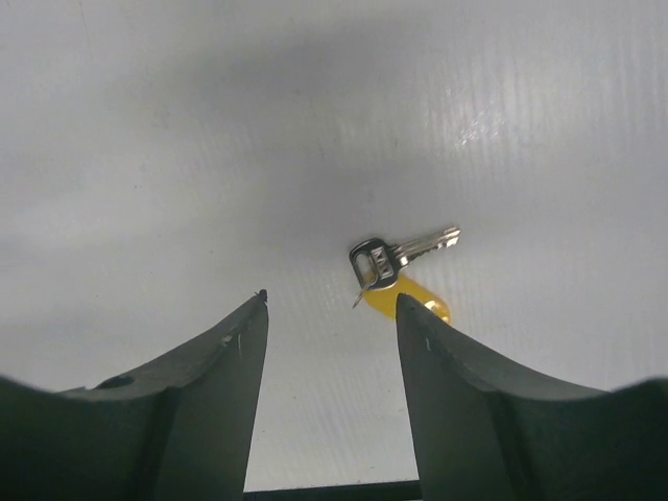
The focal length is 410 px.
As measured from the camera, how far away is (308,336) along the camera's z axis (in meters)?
0.22

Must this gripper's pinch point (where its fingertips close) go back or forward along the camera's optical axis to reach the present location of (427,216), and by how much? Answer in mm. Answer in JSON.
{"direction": "forward", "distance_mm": 40}

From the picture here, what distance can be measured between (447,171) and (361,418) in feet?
0.47

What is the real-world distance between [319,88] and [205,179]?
70mm

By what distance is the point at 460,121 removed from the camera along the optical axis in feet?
0.57

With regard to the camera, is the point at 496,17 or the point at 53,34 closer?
the point at 496,17

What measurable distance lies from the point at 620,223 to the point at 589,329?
0.174ft

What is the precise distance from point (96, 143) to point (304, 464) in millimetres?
214

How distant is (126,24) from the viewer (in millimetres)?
179

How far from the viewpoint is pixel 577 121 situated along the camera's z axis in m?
0.17

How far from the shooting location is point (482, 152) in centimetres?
17.7

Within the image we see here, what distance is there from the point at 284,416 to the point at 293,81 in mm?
181

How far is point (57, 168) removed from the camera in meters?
0.20

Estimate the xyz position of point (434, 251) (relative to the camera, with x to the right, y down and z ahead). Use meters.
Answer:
(0.047, -0.002, 0.194)

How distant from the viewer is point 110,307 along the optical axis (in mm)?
229

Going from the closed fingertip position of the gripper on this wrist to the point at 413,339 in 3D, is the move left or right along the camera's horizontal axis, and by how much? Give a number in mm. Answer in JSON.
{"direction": "right", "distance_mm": 24}

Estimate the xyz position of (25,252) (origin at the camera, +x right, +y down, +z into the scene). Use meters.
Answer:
(-0.172, -0.002, 0.224)

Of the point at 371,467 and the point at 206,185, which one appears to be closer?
the point at 206,185

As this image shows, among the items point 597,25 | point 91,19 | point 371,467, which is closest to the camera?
point 597,25

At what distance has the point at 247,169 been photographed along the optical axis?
0.634 feet

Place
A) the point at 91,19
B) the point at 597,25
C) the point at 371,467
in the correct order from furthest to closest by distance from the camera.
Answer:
the point at 371,467 > the point at 91,19 > the point at 597,25

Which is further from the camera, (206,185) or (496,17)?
(206,185)

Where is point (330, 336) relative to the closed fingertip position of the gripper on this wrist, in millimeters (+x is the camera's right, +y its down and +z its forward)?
(-1, 25, 67)

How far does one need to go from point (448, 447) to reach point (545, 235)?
0.14m

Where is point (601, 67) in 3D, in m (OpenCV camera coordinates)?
(0.107, -0.076, 0.161)

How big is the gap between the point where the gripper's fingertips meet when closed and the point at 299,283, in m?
0.06

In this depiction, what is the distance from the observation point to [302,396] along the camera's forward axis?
232 mm
